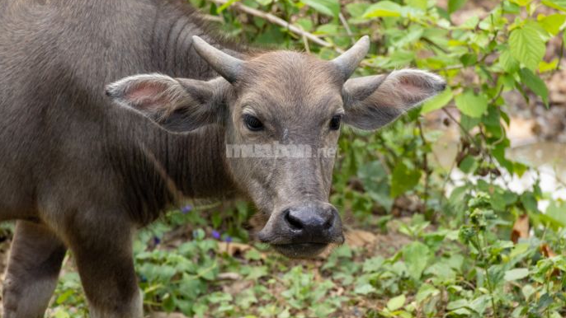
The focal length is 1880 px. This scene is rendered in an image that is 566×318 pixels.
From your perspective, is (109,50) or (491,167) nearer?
(109,50)

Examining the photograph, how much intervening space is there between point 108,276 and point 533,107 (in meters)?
12.4

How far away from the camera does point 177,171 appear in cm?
1090

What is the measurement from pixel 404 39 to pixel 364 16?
1.07ft

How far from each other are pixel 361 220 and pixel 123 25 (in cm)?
522

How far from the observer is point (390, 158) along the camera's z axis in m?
16.1

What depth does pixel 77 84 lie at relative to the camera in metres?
10.1

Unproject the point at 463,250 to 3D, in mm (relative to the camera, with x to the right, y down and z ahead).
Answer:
(1277, 651, 13313)

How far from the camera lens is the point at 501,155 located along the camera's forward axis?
1330 cm

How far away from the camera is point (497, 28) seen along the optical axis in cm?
1182

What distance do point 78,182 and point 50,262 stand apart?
169 cm

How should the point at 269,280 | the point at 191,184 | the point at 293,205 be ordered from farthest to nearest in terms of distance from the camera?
the point at 269,280
the point at 191,184
the point at 293,205

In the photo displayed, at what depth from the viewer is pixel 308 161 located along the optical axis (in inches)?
367

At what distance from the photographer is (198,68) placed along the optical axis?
10.9 metres

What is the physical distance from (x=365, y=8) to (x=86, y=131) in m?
3.74

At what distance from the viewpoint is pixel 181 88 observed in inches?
393

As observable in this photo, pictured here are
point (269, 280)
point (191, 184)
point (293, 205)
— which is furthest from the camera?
point (269, 280)

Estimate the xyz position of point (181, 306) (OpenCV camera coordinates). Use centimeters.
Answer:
(-67, 98, 1246)

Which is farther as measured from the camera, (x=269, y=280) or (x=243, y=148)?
(x=269, y=280)

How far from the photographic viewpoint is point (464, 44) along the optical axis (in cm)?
1237

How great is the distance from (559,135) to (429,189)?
5581 mm

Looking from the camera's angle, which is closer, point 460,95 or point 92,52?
point 92,52

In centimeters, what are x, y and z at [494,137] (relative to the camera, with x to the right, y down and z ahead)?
(154, -15, 1370)
